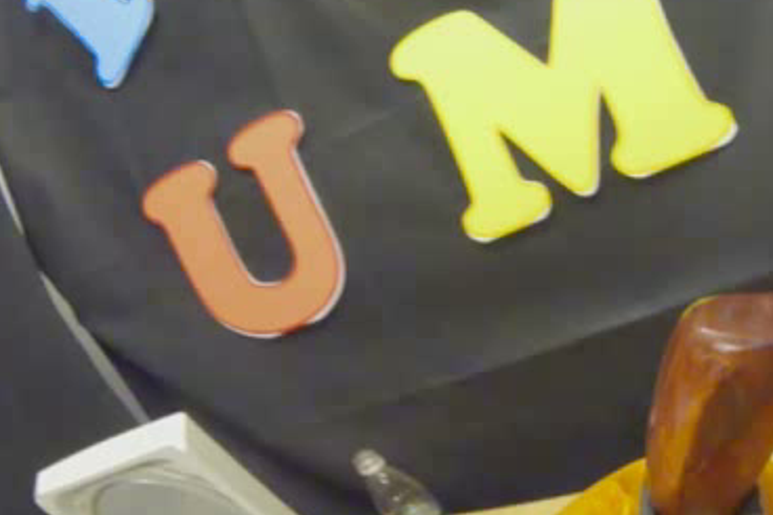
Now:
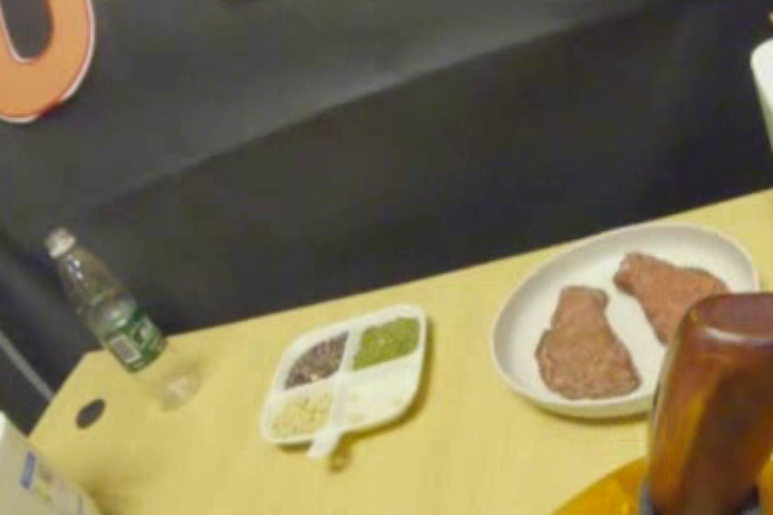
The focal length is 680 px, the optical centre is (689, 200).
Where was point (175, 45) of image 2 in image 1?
[423, 273]
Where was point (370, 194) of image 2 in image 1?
[632, 398]
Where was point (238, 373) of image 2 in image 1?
out of view
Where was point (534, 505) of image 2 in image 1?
out of view
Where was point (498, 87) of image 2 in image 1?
hidden
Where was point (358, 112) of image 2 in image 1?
[619, 333]
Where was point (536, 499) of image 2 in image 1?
out of view
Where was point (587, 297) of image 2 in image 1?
out of view
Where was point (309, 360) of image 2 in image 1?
out of view
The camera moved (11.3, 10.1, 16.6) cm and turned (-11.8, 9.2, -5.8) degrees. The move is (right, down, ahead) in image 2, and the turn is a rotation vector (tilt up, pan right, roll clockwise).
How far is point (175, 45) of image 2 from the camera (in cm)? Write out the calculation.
Match in image 1: (423, 273)
Lens distortion: too large to triangulate
Depth ≈ 55.5 cm
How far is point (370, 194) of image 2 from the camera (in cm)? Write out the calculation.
Match in image 1: (632, 398)
Lens distortion: too large to triangulate
Depth ≈ 65.9 cm
